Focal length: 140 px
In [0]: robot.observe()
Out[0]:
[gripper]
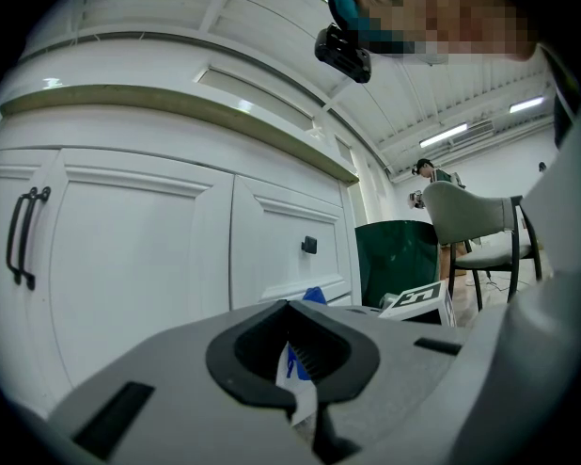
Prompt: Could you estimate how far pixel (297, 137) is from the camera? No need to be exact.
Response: 0.26 m

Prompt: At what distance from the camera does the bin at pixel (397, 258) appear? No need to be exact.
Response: 0.69 m

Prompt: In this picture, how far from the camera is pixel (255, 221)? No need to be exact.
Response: 0.21 m

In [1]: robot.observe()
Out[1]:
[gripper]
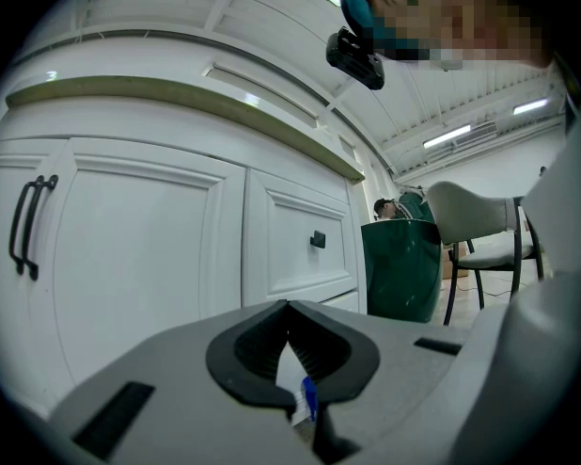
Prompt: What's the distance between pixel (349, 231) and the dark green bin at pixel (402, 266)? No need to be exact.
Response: 0.61 m

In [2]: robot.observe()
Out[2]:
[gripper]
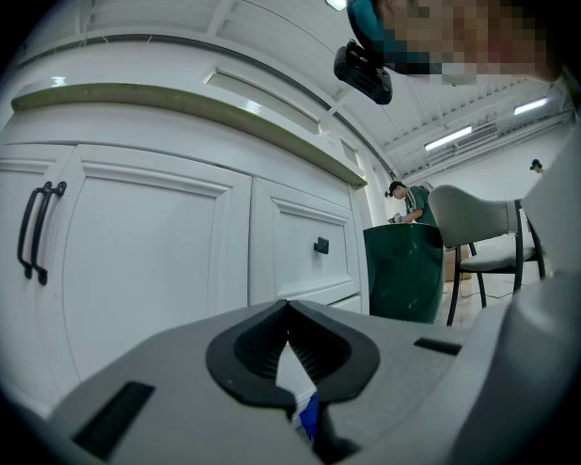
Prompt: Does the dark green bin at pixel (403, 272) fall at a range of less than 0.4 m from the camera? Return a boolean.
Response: false

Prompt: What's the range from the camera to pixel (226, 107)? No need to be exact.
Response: 0.17 m

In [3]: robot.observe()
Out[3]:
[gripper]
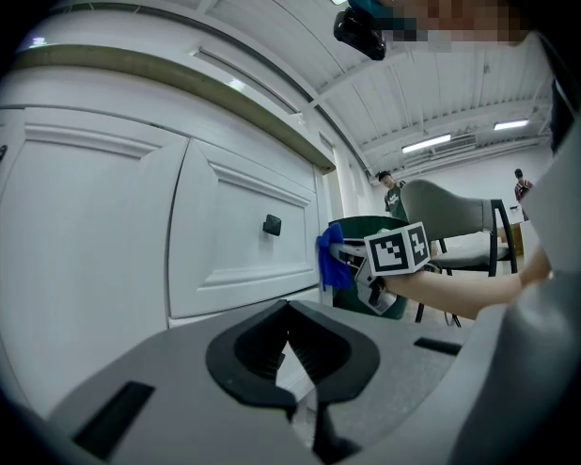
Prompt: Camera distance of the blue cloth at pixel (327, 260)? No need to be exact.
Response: 0.32 m

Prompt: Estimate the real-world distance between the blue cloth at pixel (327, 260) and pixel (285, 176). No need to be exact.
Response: 0.21 m

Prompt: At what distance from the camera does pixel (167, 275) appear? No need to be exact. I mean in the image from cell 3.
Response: 0.12 m

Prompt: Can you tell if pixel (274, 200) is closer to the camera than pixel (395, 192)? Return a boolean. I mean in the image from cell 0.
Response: true

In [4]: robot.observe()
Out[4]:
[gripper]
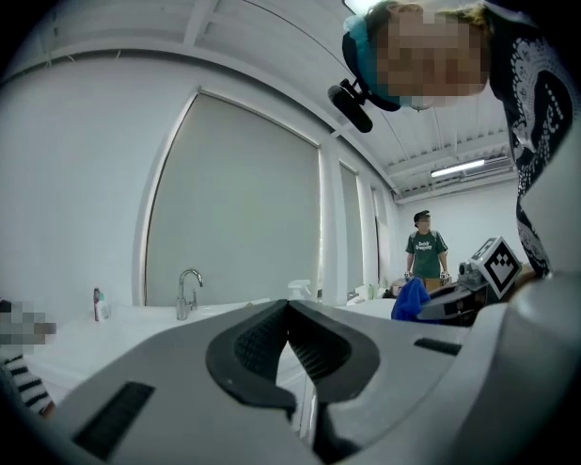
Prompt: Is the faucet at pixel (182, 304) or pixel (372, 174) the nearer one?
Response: the faucet at pixel (182, 304)

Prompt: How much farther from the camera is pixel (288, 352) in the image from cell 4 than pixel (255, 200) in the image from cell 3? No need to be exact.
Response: 0.15 m

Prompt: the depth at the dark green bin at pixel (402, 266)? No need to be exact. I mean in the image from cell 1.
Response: 0.68 m

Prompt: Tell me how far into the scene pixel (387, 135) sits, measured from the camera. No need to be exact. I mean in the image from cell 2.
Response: 2.35 m

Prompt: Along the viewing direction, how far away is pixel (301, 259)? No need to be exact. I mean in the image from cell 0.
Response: 0.26 m

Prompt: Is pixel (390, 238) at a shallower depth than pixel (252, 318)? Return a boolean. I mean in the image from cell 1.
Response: false

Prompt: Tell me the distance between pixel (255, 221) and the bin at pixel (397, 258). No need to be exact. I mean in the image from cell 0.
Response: 0.82 m

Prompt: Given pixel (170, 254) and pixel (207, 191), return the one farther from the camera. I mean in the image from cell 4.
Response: pixel (207, 191)

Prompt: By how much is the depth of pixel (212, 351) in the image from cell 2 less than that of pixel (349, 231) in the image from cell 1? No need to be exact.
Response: 0.31 m

